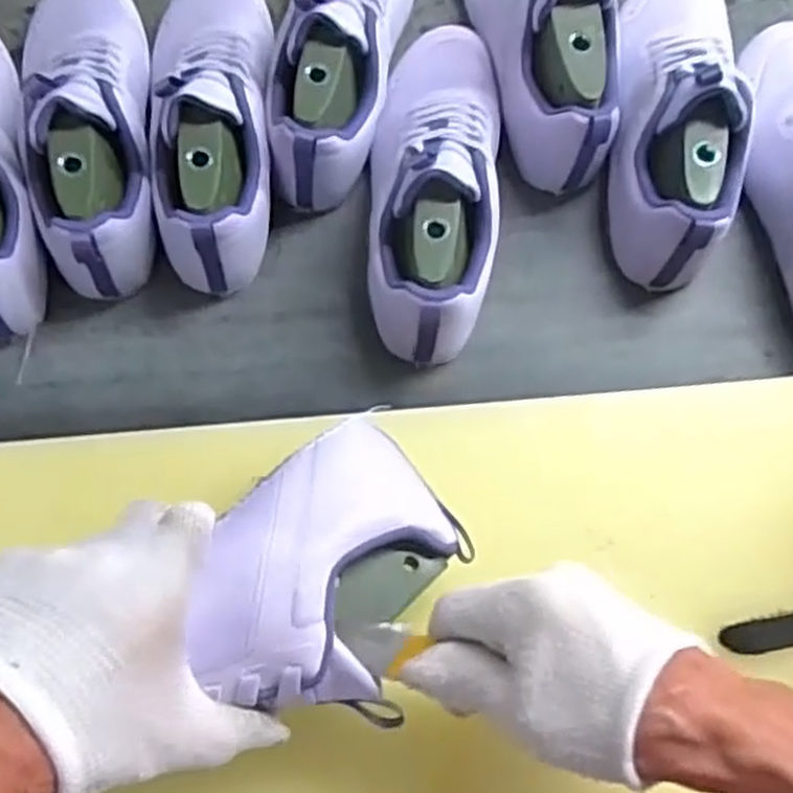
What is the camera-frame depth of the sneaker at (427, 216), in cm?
54.8
